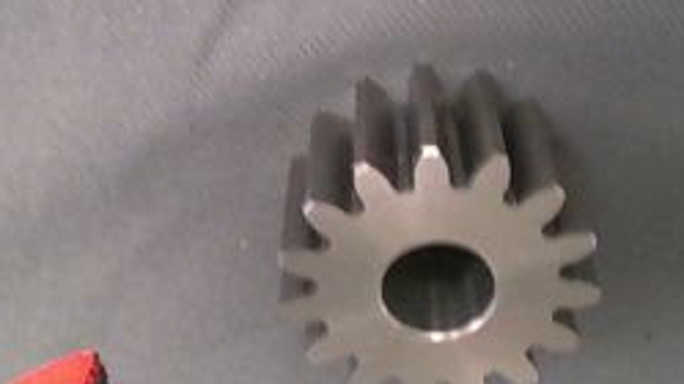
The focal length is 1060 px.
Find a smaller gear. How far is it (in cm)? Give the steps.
Pixel: (438, 278)
Edges: (284, 237), (591, 237)
Size in pixels = 591 − 284 = 307 px
True size ≈ 4.0 cm
Distance = focal length × true size ÷ size in pixels = 1060 × 4.0 ÷ 307 = 13.8 cm
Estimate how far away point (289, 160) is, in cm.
15.9
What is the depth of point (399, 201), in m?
0.133
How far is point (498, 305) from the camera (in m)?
0.141
